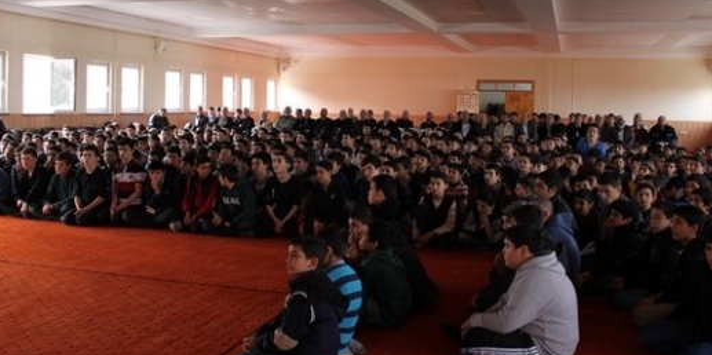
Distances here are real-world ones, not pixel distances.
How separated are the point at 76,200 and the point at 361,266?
5143 millimetres

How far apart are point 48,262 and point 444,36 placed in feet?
43.7

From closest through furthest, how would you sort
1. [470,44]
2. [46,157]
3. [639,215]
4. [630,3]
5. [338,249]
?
[338,249], [639,215], [46,157], [630,3], [470,44]

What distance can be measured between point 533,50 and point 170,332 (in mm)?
20732

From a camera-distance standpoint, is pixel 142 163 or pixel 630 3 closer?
pixel 142 163

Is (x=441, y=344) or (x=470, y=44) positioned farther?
(x=470, y=44)

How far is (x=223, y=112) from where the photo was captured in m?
17.7

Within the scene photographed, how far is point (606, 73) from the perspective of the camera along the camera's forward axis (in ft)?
79.1

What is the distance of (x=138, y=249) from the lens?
7.37 meters

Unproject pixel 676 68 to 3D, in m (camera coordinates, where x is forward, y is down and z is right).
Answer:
(23.42, -3.36, 9.85)

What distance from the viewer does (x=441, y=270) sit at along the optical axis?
269 inches

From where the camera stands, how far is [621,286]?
222 inches

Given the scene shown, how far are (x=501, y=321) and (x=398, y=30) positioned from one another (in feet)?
46.4

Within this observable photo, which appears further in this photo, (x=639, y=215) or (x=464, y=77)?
(x=464, y=77)

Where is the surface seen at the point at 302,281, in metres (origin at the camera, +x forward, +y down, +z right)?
(3.76, 0.52, -0.27)

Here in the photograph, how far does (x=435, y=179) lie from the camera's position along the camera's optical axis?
777 cm

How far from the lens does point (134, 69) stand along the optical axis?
1795 centimetres

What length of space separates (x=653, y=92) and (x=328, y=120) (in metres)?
11.6

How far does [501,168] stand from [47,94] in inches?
401

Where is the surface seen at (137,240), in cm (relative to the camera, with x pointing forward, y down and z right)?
(791, 66, -229)

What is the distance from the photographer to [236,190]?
27.5 feet

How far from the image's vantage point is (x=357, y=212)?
195 inches

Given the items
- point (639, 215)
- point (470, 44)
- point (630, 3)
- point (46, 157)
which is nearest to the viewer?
point (639, 215)
